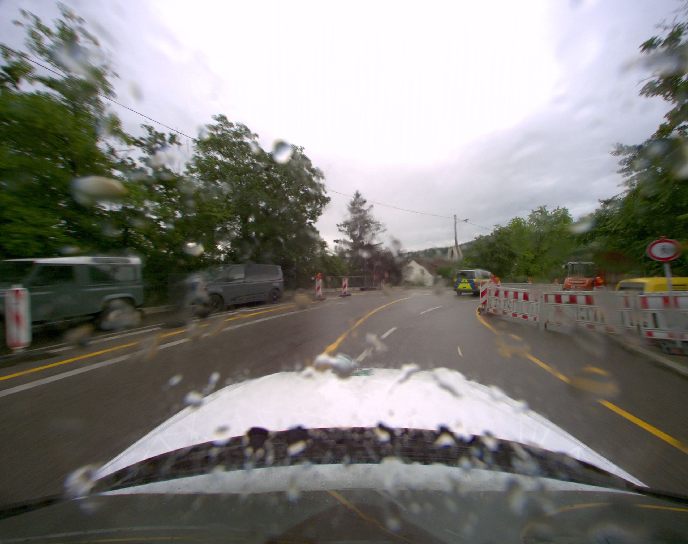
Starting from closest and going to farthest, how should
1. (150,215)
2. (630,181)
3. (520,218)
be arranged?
(630,181), (150,215), (520,218)

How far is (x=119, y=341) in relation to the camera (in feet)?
19.2

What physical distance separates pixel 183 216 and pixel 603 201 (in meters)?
20.3

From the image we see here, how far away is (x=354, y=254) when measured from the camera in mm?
29709

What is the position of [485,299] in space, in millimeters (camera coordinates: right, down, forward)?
(5736, 1201, 10821)

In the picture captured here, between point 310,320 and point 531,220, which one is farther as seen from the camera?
point 531,220

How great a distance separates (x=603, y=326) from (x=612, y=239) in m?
9.04

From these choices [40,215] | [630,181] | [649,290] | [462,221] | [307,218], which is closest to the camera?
[649,290]

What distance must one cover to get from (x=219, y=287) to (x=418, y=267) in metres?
50.7

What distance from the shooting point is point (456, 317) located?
9.00 meters

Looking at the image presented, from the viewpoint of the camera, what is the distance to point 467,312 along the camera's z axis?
1032 centimetres

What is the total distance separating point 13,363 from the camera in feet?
14.5

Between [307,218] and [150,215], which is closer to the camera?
[150,215]

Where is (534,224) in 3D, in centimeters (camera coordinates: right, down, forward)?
(3346, -826, 4645)

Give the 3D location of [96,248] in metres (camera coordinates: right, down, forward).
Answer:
(-9.77, -0.83, 9.97)

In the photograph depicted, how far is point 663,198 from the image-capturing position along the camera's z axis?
6.97 metres

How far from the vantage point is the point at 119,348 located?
531 cm

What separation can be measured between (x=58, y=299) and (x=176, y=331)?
2.47 meters

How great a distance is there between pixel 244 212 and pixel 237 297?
6381 mm

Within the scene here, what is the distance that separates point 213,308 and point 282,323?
3.70 metres

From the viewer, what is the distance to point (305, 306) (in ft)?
37.1

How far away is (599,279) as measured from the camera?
14035mm

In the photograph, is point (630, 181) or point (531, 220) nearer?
point (630, 181)
